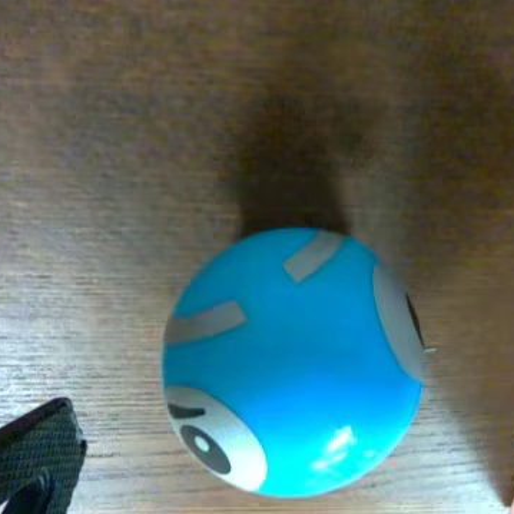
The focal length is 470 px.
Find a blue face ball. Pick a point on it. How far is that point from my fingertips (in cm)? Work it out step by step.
Where the fingertips would meet: at (302, 422), depth ≈ 9.5 cm
Blue face ball: at (294, 357), depth ≈ 8.3 cm
Forward = object depth - fingertip depth = 8.3 - 9.5 = -1.2 cm
Right of the fingertips ≈ -0.1 cm
Down from the fingertips ≈ -1.6 cm
Total distance = √(forward² + right² + down²) = √((-1.2)² + (-0.1)² + (-1.6)²) = 2.0 cm
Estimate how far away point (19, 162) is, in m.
0.117
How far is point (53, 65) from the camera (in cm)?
10.8
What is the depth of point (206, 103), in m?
0.113
